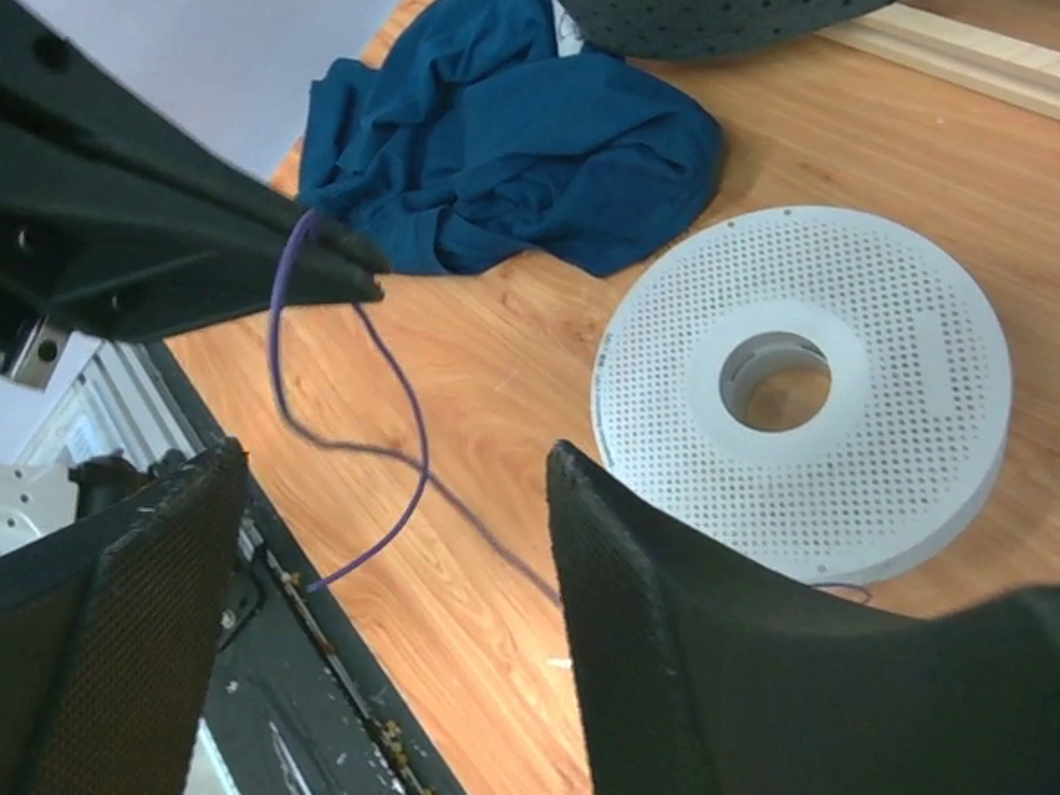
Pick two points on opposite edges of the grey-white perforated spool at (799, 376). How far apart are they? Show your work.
True span ≈ 19.9 cm
Endpoints: (633, 288), (994, 481)
Apparent span = √((994 - 633)² + (481 - 288)²) = 409 px
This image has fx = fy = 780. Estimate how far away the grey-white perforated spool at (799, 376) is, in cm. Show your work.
Depth = focal length · true span / apparent span = 780 · 19.9 / 409 = 38.0 cm
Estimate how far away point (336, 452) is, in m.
0.641
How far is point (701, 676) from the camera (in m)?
0.067
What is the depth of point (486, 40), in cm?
64.1
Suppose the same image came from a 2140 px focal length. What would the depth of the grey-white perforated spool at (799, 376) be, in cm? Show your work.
Depth = focal length · true span / apparent span = 2140 · 19.9 / 409 = 104.1 cm
